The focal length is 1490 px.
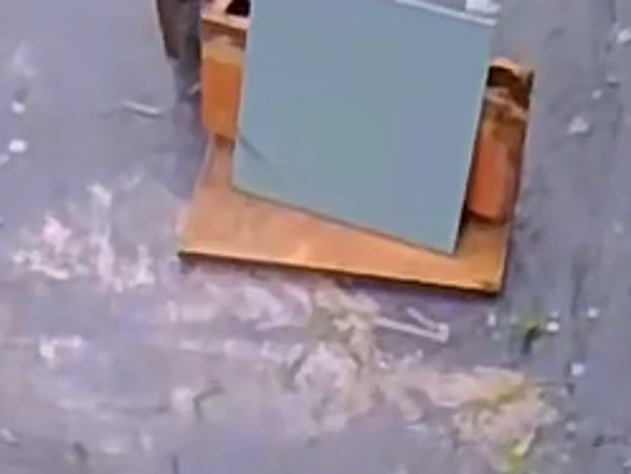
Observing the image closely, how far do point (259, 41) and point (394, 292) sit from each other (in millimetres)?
337

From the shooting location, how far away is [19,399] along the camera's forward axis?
1.703 meters

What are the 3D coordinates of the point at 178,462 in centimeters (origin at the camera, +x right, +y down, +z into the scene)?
(-15.2, 25.1, 166.3)

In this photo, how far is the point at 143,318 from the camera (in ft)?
5.784

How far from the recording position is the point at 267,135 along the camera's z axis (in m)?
1.780

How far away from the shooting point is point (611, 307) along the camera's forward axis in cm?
176.1

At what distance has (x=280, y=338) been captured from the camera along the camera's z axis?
1748 mm

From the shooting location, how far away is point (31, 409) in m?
1.697

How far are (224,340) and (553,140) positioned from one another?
513mm

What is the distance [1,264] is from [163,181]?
22.8cm

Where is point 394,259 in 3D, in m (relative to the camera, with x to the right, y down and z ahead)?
(0.094, 0.027, 1.787)

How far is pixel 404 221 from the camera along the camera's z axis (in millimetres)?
1776

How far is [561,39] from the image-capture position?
2.008 metres

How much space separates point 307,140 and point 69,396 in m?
0.406

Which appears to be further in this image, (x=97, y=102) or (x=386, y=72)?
(x=97, y=102)

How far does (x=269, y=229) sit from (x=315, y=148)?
4.52 inches

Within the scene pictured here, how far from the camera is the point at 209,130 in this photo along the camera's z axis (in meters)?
1.847

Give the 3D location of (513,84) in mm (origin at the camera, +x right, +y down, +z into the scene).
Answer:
(228, -175, 1719)

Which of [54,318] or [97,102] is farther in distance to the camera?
[97,102]

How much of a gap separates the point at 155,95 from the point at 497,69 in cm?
48.8
